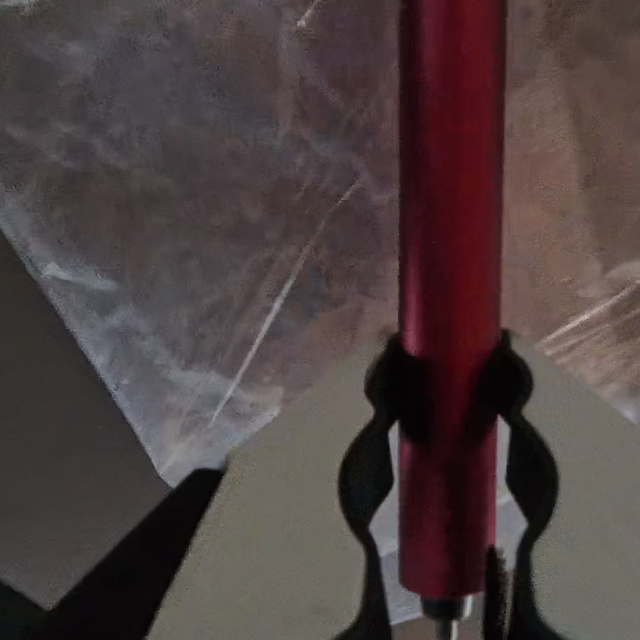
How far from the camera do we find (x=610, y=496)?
0.260 ft

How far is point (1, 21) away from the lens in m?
0.146

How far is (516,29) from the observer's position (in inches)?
5.97

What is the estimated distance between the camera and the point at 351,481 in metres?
0.093

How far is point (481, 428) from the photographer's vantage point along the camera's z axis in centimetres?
12.2
